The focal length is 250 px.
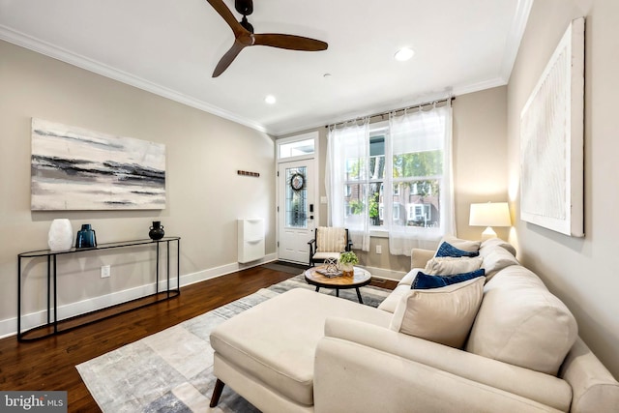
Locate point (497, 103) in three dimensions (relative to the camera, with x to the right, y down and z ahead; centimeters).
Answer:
(229, -125, 300)

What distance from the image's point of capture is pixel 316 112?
406cm

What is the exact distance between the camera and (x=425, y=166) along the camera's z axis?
3.41m

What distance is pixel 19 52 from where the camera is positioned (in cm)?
225

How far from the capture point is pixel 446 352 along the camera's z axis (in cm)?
90

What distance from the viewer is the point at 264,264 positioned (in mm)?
4734

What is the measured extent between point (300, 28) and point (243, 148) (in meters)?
2.53

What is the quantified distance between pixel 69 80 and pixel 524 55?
429 cm

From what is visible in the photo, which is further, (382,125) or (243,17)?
(382,125)

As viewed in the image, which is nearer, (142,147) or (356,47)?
(356,47)

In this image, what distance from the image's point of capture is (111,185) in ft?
9.13

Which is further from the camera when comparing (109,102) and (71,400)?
(109,102)

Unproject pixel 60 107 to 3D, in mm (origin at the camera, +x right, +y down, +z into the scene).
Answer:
(-2505, -992, 2479)

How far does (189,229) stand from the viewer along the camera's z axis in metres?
3.58

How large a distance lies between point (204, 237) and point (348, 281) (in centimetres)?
247

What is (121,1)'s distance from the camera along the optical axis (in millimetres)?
1870

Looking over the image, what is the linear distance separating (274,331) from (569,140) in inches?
66.5

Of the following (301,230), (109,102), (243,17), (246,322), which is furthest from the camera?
(301,230)

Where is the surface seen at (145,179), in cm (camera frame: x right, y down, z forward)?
(-205, -34, 308)

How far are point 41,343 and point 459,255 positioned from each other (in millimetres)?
3638

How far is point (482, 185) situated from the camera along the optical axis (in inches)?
122

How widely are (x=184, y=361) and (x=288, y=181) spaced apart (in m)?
3.59

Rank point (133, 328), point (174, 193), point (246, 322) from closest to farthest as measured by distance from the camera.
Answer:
point (246, 322)
point (133, 328)
point (174, 193)
